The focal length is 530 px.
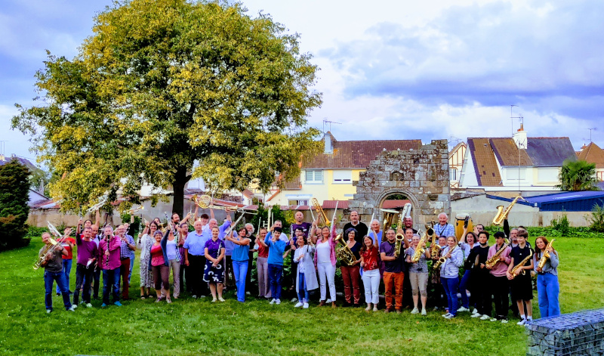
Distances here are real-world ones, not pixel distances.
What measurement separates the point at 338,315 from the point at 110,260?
17.1ft

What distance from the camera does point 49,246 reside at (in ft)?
35.8

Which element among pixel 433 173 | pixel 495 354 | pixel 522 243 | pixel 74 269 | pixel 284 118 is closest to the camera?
pixel 495 354

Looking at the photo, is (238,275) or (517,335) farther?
(238,275)

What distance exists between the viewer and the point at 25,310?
1125cm

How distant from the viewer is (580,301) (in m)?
12.5

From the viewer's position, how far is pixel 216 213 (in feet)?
113

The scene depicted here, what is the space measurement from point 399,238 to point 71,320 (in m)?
6.81

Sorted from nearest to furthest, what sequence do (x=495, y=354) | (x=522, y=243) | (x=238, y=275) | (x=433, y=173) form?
(x=495, y=354)
(x=522, y=243)
(x=238, y=275)
(x=433, y=173)

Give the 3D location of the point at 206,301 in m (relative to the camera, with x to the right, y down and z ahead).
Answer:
(-2.21, 2.87, 12.23)

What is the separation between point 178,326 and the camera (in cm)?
1021

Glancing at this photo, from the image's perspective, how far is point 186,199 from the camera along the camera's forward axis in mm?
34438

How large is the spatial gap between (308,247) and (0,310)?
22.2ft

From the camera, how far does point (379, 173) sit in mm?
20469

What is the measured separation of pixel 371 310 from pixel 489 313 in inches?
95.6

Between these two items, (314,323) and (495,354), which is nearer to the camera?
(495,354)

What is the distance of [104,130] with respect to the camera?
22.6 meters

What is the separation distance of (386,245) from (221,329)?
12.6 feet

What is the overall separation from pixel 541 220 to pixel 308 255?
70.9 ft

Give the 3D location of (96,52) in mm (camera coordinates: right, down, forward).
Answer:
(-8946, -5449, 22953)

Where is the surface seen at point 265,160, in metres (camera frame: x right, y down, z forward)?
(-1.51, -0.72, 21.81)

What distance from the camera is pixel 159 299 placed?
484 inches
